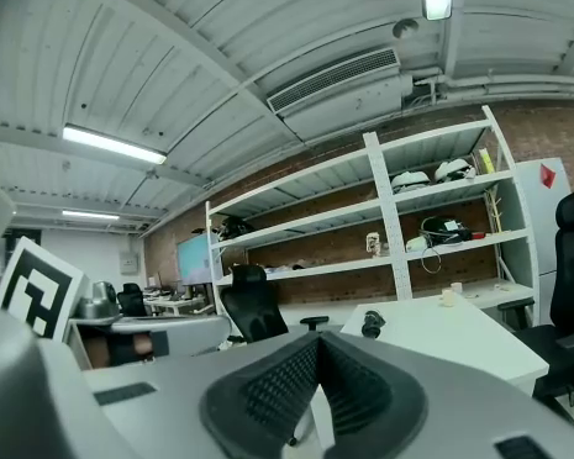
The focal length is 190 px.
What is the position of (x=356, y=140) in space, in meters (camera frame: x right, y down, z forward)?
(0.779, -1.073, 1.989)

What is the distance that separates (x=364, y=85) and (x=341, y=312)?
82.86 inches

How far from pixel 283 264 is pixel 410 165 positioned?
6.087 feet

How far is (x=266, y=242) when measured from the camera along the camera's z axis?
95.37 inches

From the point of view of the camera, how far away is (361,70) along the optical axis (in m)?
1.27

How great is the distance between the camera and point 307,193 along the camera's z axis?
2.10 m

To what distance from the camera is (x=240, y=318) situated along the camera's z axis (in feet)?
3.72

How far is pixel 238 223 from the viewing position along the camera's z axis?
214.1 cm

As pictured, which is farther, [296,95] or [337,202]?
[337,202]

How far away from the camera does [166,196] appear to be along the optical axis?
3864 millimetres

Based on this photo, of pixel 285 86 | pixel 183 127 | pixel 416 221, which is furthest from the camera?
pixel 183 127

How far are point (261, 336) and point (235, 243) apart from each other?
3.647 feet

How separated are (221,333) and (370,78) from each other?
208.7 cm

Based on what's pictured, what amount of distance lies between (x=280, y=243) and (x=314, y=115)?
5.110 ft

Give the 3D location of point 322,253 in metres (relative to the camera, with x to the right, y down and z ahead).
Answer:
(0.406, 0.276, 2.090)

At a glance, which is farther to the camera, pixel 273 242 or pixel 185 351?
pixel 273 242

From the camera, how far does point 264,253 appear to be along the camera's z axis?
2550mm

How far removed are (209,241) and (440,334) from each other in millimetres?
2287

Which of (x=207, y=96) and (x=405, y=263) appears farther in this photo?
(x=207, y=96)

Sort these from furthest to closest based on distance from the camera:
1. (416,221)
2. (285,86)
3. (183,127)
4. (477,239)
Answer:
(183,127) → (285,86) → (416,221) → (477,239)

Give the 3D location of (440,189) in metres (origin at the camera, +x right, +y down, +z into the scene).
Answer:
(1.003, -0.291, 0.975)

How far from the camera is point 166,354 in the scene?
11.6cm

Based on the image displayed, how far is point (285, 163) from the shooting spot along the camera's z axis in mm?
2504
